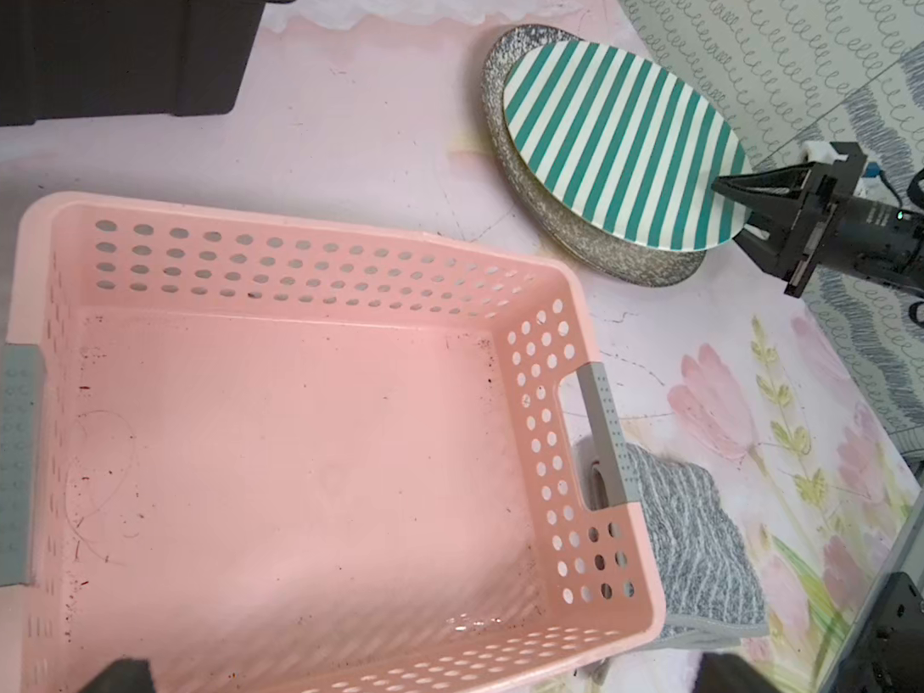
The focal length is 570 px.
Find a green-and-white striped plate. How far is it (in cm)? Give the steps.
Pixel: (624, 141)
Edge pixels: (513, 70), (744, 223)
Span in pixels = √((744 - 513)² + (223 - 70)²) = 277 px
Real span ≈ 24.7 cm
Depth = focal length × real span / span in pixels = 570 × 24.7 / 277 = 50.8 cm
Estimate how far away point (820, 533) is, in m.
0.526
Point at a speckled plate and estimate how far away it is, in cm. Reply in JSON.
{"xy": [652, 268], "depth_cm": 51.0}
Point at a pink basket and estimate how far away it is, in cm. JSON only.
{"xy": [291, 512], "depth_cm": 31.3}
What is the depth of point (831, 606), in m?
0.498
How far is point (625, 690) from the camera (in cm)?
37.2
